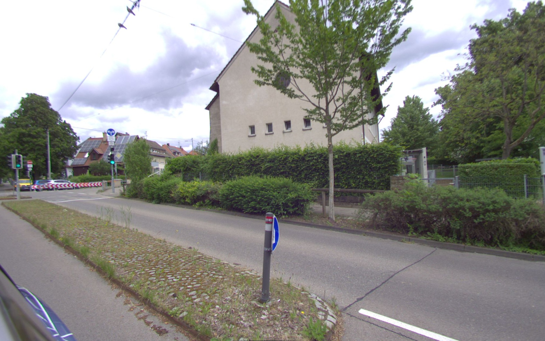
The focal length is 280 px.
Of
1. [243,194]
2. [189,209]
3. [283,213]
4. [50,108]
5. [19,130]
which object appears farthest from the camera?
[50,108]

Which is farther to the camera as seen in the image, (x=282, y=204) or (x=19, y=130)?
(x=19, y=130)

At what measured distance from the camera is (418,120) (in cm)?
4362

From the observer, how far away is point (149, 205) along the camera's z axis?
15122mm

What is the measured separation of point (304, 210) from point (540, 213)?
5396 millimetres

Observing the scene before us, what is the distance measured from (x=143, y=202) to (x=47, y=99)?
182 feet

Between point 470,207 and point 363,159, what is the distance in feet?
18.7

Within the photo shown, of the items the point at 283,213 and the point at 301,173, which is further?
the point at 301,173

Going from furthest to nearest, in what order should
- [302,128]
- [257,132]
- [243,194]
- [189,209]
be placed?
[257,132] → [302,128] → [189,209] → [243,194]

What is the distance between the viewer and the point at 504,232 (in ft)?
17.5

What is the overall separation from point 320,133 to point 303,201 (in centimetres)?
1344

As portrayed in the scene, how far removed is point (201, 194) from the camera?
12.1m

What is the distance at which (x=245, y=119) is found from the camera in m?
24.4

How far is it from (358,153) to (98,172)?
4955cm

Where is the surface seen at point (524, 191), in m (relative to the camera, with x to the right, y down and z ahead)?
(7.23, 0.60, 7.97)

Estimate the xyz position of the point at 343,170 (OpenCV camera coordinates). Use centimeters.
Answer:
(310, 3, 1171)

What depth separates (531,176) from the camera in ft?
25.8

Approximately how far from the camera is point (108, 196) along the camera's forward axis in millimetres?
21879

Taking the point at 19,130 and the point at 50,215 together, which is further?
the point at 19,130

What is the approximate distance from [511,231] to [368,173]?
5.80 meters

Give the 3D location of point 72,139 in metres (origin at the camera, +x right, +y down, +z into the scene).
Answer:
(-41.16, -6.04, 59.43)

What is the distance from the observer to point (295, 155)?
44.0ft

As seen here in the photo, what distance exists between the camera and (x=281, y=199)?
905 centimetres
